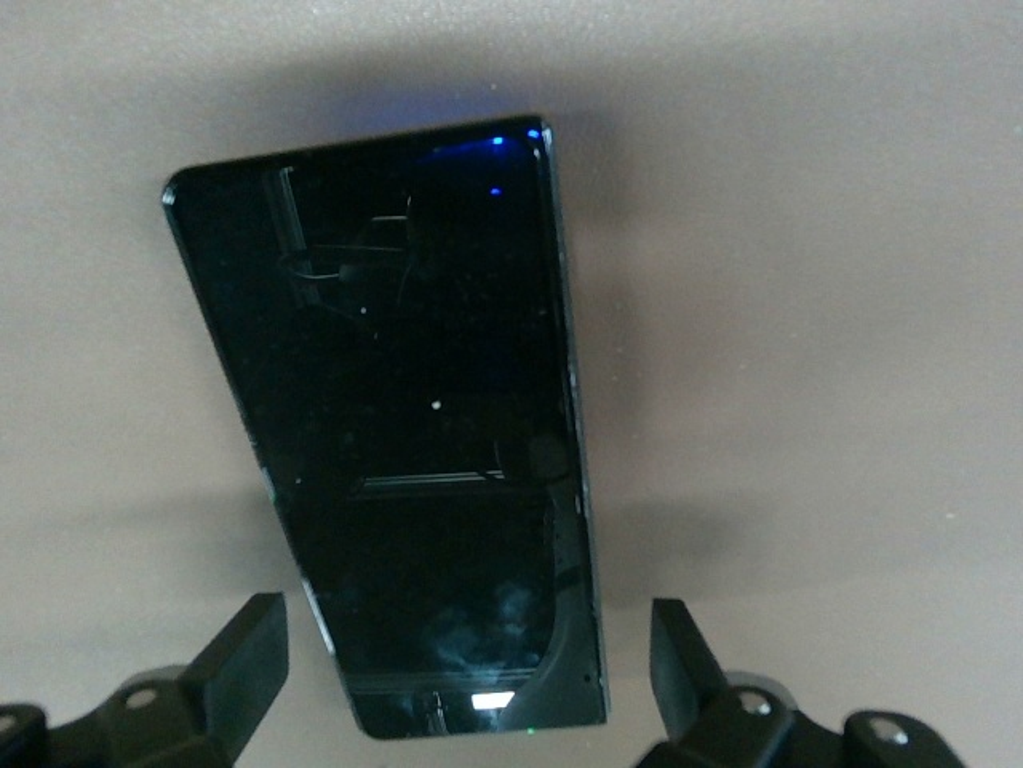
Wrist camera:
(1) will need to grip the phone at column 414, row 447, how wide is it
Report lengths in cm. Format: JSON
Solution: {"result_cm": 6.7}
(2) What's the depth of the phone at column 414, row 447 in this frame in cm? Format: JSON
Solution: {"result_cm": 12.6}
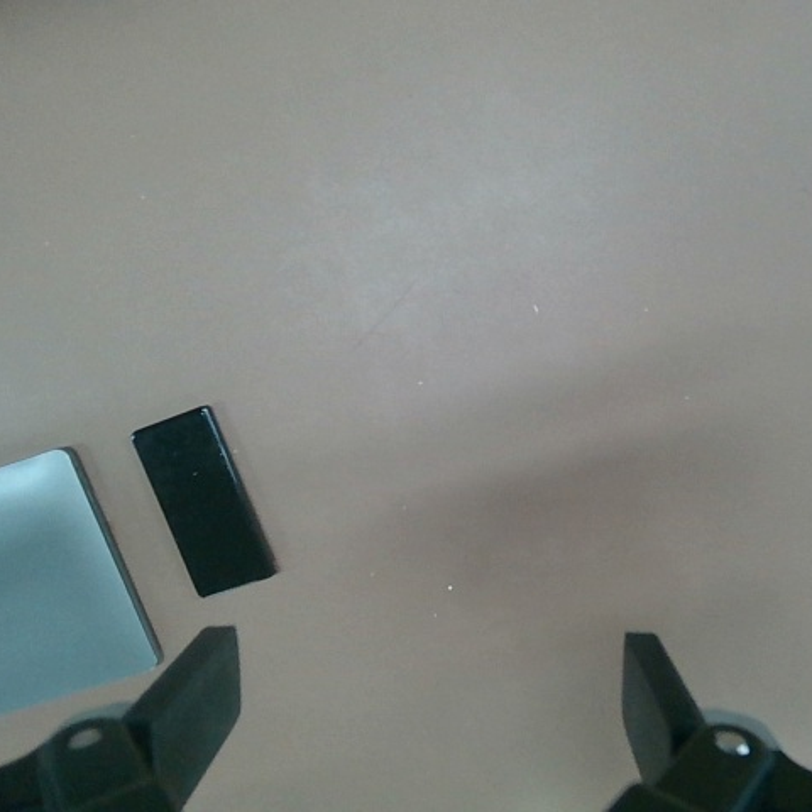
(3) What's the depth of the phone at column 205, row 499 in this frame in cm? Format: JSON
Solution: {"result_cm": 56.4}
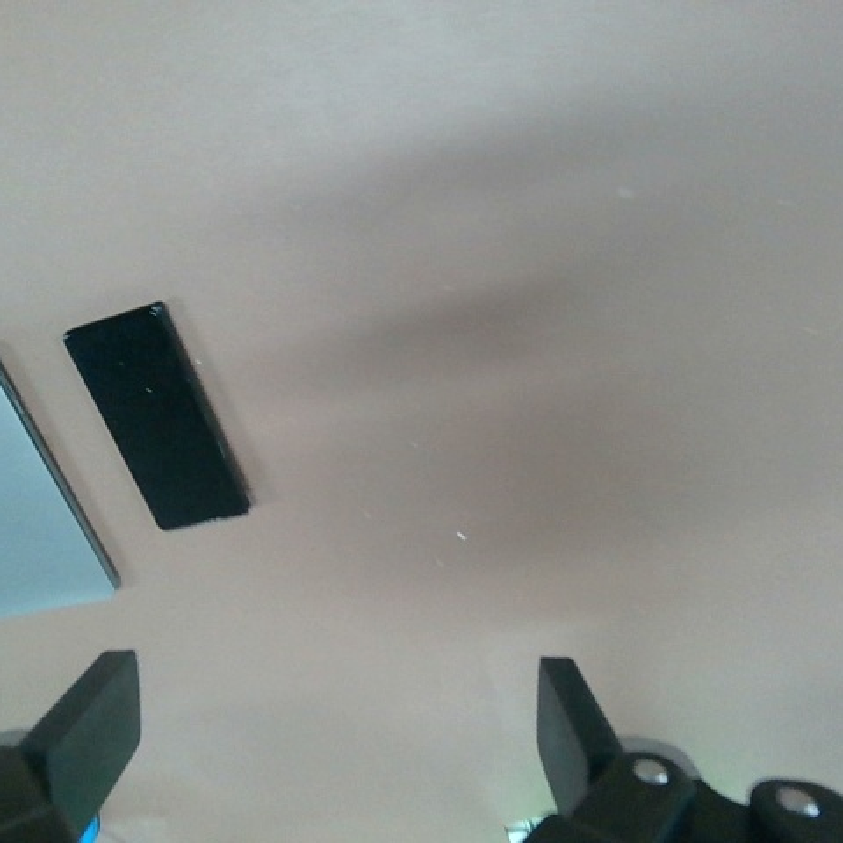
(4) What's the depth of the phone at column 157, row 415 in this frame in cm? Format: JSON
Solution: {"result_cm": 46.2}
